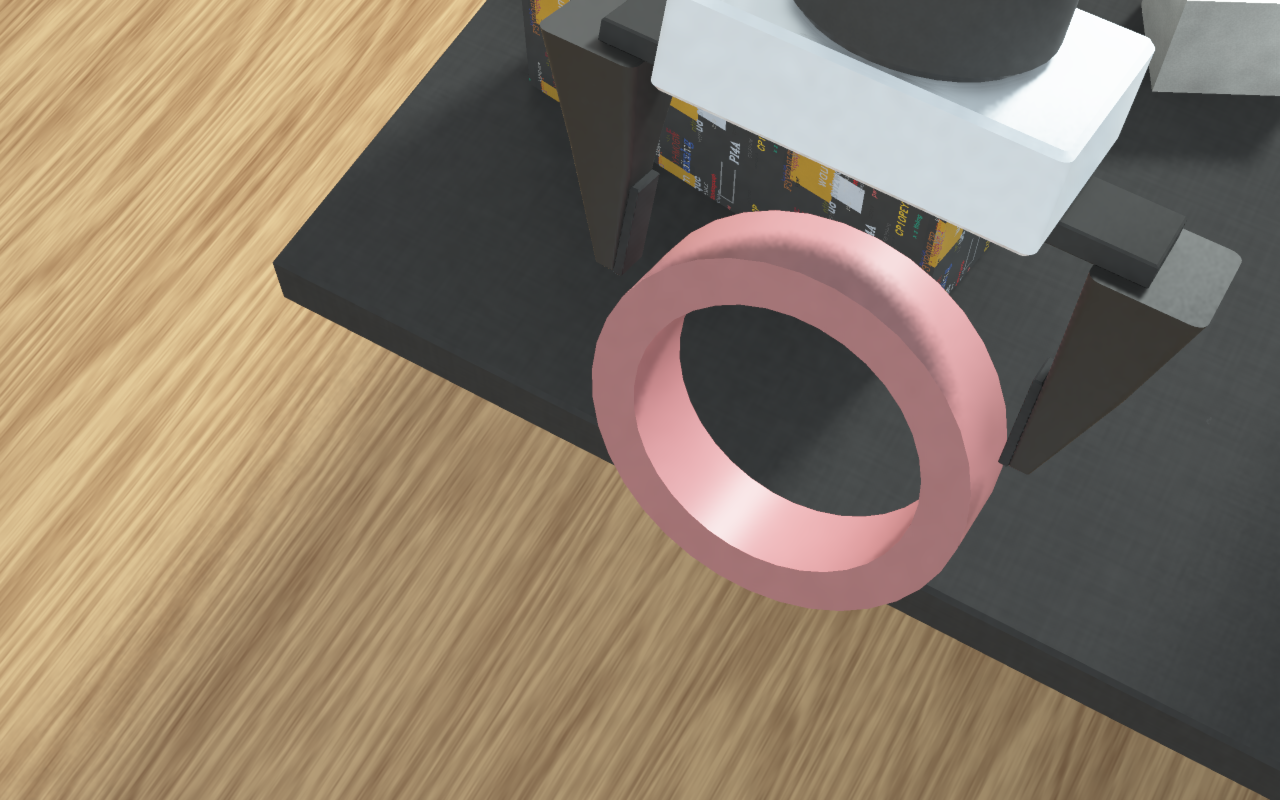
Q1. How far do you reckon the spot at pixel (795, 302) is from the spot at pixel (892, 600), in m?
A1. ~0.083 m

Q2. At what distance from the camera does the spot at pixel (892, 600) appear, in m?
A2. ~0.422 m

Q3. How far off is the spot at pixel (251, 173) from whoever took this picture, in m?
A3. ~1.624 m

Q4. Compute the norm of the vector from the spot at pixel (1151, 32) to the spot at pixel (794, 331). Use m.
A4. ~0.219 m

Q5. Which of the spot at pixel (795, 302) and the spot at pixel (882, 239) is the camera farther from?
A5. the spot at pixel (882, 239)

